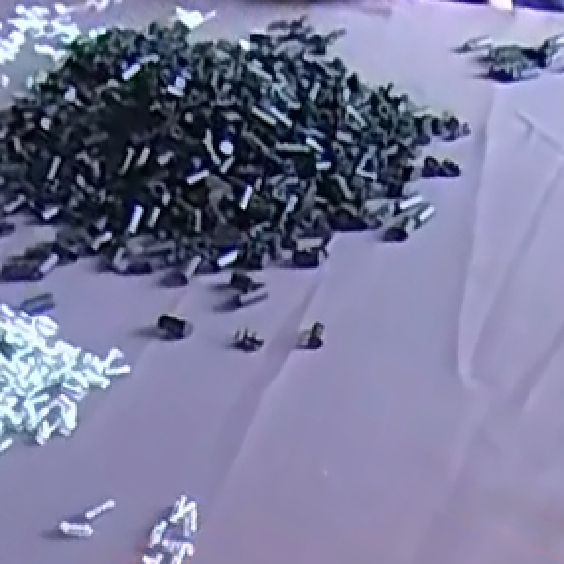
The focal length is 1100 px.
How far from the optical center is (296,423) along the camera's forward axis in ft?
1.759

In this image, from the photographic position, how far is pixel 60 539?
0.484m

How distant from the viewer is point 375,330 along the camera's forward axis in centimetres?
59.4

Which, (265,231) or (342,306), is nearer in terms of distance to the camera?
(342,306)

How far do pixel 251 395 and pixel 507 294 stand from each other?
0.152 metres

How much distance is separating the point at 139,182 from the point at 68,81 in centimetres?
21.3

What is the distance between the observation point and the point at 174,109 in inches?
29.54

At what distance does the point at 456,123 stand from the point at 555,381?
11.72 inches

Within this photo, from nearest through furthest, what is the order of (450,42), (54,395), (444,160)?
(54,395) < (444,160) < (450,42)

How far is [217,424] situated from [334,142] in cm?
26.5

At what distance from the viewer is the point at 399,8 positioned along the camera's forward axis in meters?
1.016

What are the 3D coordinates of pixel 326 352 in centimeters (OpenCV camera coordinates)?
(2.3, 3.7, 58.2)

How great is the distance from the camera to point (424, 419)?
52.8 cm

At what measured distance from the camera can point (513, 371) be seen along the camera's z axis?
549 mm

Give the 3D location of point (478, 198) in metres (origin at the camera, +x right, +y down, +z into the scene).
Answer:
(0.126, -0.054, 0.702)

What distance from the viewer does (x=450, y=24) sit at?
96.6 cm

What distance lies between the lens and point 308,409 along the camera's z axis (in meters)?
0.545

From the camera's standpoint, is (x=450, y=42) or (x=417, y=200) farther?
(x=450, y=42)

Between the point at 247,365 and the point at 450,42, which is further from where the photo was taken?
the point at 450,42

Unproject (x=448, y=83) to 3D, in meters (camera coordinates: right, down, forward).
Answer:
(0.130, -0.154, 0.854)

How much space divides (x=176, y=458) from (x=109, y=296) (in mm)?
155

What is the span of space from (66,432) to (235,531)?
11.3cm

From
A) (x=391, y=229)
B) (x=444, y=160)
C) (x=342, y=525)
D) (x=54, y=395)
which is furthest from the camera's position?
(x=444, y=160)
